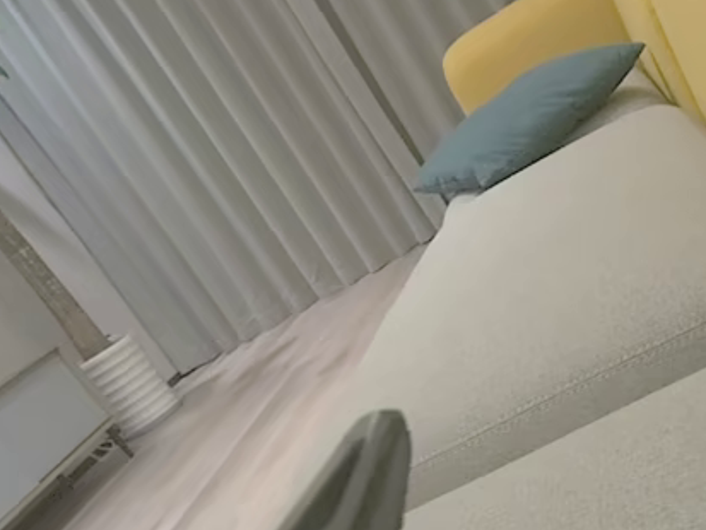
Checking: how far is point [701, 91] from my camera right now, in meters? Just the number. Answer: 1.25
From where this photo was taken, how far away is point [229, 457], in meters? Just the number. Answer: 2.59
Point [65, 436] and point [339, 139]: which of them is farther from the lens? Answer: point [339, 139]
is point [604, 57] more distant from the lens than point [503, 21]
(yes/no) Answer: no
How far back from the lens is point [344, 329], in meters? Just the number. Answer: 3.29
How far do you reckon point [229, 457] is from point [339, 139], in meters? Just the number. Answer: 1.87
